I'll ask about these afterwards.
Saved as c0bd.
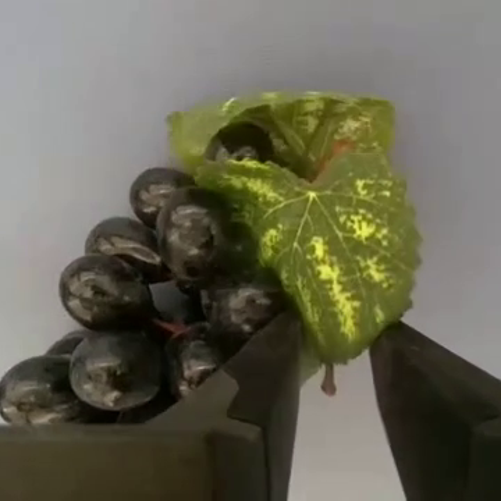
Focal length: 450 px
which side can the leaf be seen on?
right
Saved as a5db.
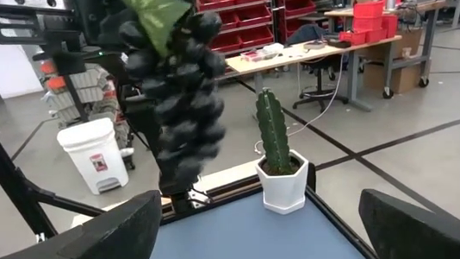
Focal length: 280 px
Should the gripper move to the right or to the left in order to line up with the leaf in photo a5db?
left
